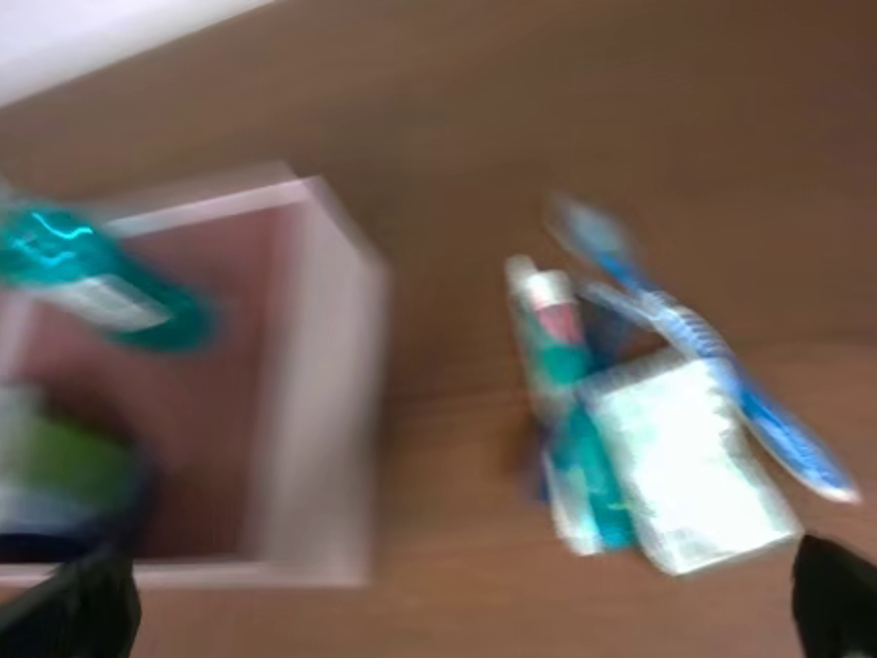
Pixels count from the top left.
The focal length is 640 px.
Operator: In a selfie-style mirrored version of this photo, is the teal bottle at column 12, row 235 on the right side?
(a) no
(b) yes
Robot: b
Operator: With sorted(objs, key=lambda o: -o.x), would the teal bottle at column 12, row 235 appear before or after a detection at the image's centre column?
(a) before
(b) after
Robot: b
